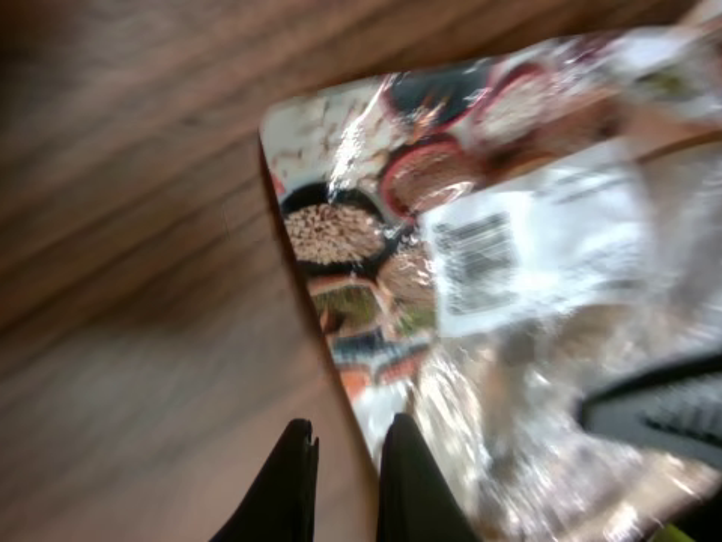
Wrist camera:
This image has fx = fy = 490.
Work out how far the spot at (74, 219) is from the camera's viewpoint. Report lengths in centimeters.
7.3
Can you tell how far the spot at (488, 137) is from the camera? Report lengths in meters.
0.111
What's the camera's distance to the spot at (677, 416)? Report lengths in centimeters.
14.1
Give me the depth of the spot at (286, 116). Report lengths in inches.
3.4
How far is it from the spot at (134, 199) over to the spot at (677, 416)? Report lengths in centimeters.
14.8
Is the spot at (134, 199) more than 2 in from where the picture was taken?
Yes
